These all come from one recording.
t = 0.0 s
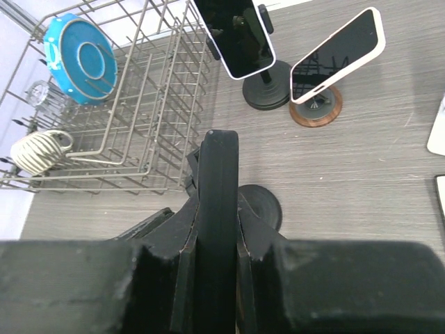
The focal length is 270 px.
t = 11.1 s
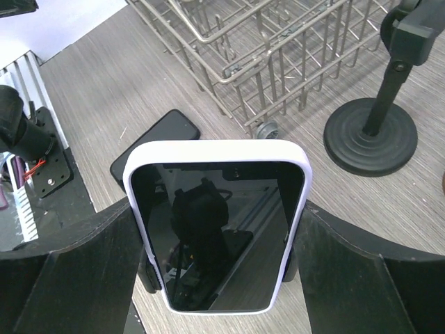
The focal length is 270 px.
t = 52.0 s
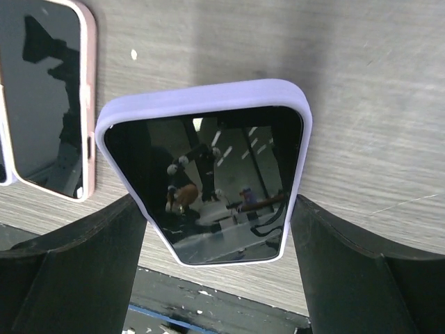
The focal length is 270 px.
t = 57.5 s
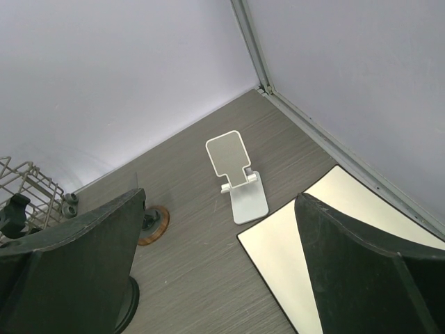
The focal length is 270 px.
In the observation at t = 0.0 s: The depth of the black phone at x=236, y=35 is 0.378 m.
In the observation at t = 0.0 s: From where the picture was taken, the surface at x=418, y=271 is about 0.031 m away.
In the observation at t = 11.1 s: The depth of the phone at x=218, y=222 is 0.128 m.
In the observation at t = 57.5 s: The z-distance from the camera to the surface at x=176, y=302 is 0.438 m.
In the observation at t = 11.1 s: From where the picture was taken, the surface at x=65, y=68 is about 0.589 m away.
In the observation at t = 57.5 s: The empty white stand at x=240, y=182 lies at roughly 0.478 m from the camera.
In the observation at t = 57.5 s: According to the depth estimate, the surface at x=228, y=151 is 0.473 m from the camera.
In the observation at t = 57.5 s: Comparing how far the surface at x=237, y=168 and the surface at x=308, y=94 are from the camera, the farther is the surface at x=308, y=94.
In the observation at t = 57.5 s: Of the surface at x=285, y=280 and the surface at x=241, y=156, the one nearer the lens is the surface at x=285, y=280.
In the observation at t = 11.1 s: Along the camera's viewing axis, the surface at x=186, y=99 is 0.468 m out.
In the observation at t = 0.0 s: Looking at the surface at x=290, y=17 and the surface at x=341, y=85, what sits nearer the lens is the surface at x=341, y=85.
